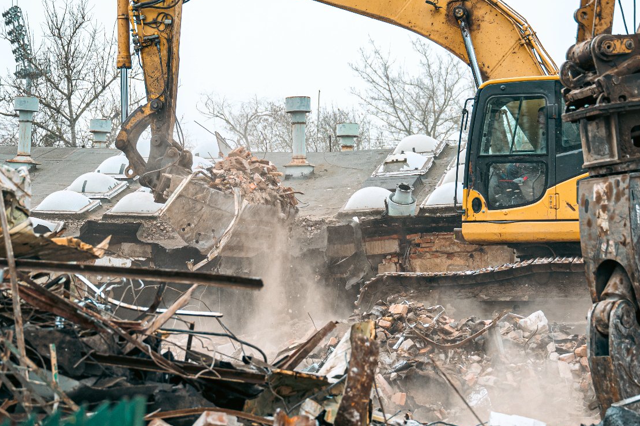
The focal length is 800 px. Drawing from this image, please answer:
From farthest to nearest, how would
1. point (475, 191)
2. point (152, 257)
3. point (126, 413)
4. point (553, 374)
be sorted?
point (152, 257) > point (475, 191) > point (553, 374) > point (126, 413)

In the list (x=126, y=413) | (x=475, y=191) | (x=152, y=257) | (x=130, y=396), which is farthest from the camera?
(x=152, y=257)

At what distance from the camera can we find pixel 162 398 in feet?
11.5

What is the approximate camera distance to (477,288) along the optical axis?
9.02 metres

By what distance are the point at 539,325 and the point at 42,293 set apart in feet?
17.2

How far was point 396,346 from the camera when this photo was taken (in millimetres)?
7466

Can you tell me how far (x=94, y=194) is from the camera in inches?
607

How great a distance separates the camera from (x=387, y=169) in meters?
15.5

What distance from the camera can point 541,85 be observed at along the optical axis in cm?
768

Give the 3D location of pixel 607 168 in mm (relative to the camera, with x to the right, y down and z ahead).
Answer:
(1620, -253, 4434)

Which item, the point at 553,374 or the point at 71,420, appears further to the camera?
the point at 553,374

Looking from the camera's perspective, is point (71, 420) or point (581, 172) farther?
point (581, 172)

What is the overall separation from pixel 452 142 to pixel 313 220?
5.90 m

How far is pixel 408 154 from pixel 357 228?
4.44m

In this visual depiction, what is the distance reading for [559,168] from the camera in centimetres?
774

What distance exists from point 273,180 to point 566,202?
13.5 ft

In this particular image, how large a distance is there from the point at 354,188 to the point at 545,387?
28.2ft

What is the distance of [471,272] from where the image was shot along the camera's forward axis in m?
9.01

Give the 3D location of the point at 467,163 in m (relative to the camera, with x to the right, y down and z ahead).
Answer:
(1.53, -0.51, 8.20)

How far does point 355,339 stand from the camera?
3601mm

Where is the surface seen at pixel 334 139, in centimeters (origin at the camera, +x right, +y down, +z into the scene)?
(65, -327, 3555)

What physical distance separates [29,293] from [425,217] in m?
8.89

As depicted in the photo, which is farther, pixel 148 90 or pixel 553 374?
pixel 148 90
